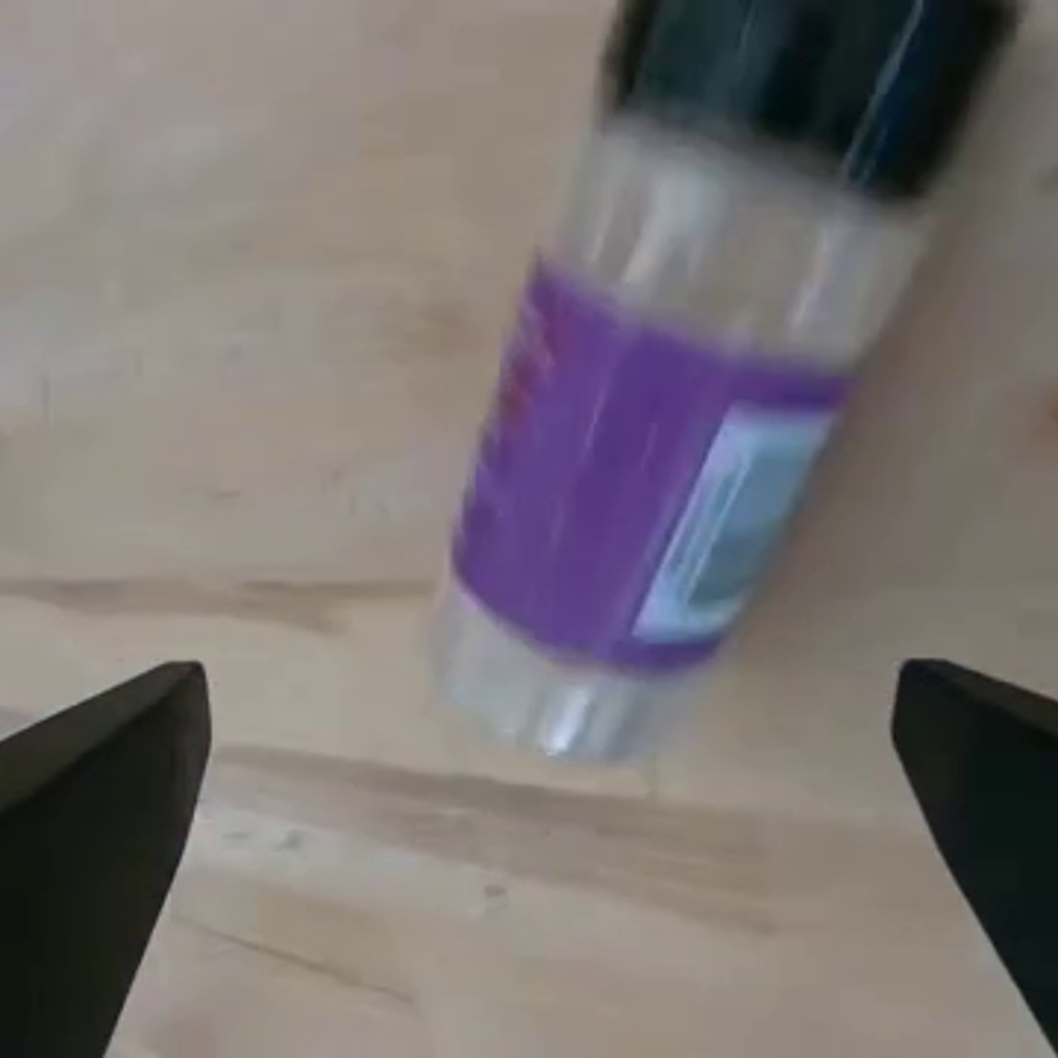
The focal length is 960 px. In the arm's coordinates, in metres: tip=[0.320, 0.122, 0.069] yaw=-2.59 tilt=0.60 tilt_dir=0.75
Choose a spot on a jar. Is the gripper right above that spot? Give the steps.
Jar: pixel (689, 474)
Spot straight below the gripper: (645, 600)
Error right in the image ≈ 0.003 m
Error up in the image ≈ 0.018 m
Image right, in the arm's axes = (cos(yaw), sin(yaw)) = (cos(-2.59), sin(-2.59)) = (-0.852, -0.524)
Image up, in the arm's axes = (-sin(yaw), cos(yaw)) = (0.524, -0.852)
Move = error right × image right + error up × image up = 0.003 × (-0.852, -0.524) + 0.018 × (0.524, -0.852) = (0.007, -0.017) m
Target = tip + move = (0.320, 0.122) + (0.007, -0.017) = (0.327, 0.105) m
Distance to move = √(0.007² + (-0.017)²) = 0.018 m
Lined up (within 0.02 m)? 0.018 < 0.02, so yes
